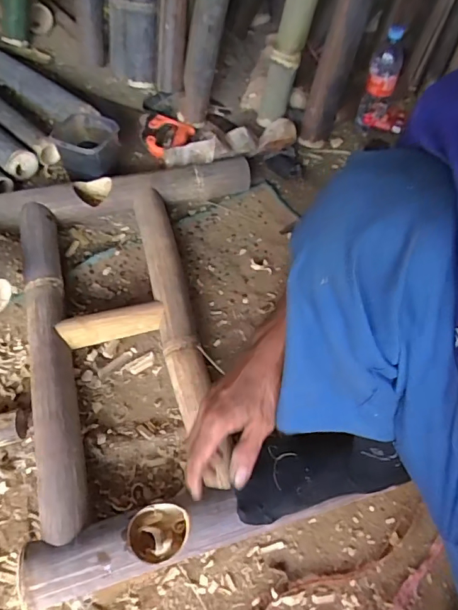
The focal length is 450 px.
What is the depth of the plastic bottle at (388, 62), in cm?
103.1
